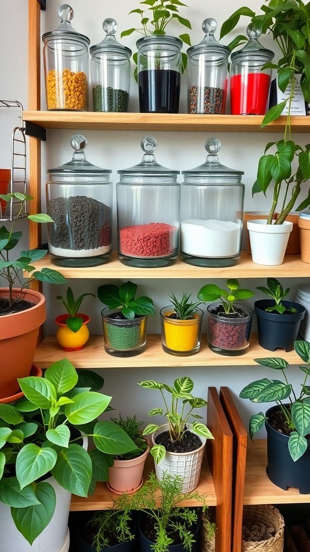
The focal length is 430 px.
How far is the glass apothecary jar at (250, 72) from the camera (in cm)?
117.5
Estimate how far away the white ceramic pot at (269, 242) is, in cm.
123.3
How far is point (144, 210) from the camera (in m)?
1.238
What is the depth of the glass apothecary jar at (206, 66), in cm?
117.5
